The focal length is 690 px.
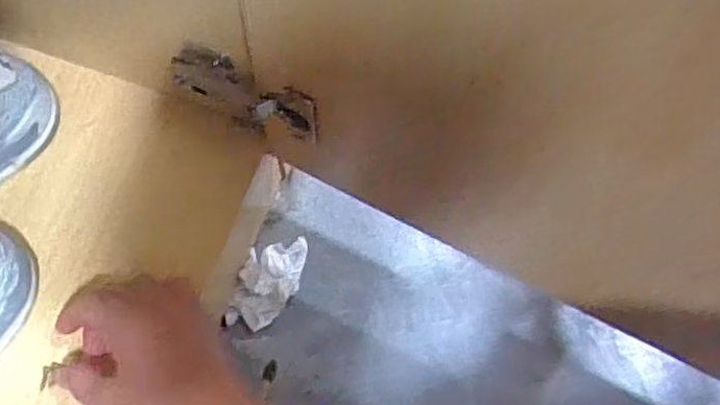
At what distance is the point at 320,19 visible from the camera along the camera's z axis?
81.7cm

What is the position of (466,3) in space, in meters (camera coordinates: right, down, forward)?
(0.114, -0.212, 0.737)

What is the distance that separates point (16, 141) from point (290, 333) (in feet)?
0.799

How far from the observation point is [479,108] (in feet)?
2.423

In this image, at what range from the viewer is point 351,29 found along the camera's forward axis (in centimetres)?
80.8

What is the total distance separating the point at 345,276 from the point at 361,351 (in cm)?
6.2

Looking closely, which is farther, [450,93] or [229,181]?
[450,93]

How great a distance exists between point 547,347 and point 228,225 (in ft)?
0.895

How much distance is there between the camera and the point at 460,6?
2.433 ft

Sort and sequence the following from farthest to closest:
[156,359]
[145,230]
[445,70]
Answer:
[445,70], [145,230], [156,359]

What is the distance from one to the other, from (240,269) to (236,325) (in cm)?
4.4

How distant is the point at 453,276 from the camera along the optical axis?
57.2 centimetres

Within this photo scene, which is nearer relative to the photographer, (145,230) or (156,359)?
(156,359)

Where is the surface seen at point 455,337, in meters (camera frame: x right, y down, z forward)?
(0.077, 0.109, 0.559)

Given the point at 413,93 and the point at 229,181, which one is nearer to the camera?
the point at 229,181

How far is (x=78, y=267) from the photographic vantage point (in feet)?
1.547

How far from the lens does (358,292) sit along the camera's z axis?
22.43 inches

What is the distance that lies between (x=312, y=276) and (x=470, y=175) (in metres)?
0.262

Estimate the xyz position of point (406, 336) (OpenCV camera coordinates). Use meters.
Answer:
(0.038, 0.108, 0.559)

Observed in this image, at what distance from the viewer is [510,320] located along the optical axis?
22.19 inches

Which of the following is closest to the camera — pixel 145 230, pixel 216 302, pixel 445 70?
pixel 145 230

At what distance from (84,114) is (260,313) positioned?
20.0 cm

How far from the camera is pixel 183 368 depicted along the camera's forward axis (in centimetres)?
39.9
